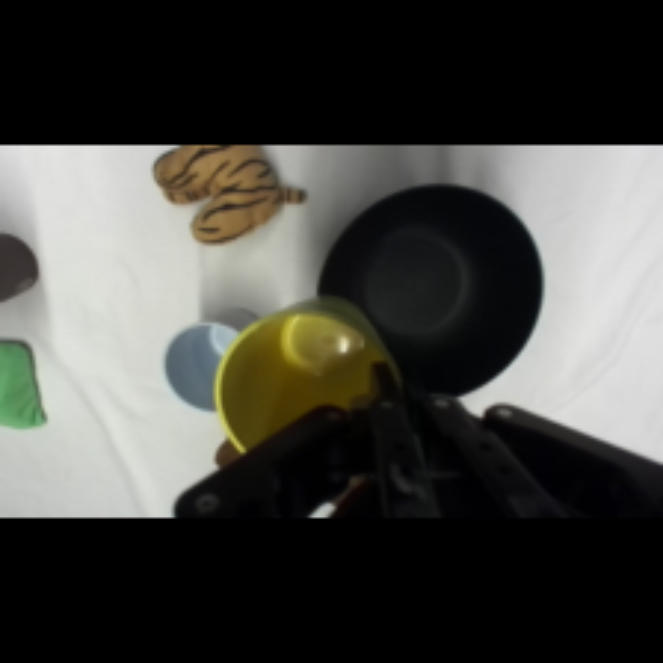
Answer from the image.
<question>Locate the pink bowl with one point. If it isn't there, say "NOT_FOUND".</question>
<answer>NOT_FOUND</answer>
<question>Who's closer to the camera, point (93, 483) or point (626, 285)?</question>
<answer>point (626, 285)</answer>
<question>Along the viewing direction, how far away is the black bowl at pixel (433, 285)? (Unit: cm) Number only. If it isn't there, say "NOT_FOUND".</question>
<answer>33.5</answer>
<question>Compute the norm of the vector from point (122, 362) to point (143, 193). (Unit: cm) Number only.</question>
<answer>16.9</answer>
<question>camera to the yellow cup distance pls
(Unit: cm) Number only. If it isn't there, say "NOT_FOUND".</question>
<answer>21.2</answer>
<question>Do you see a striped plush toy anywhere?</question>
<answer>yep</answer>
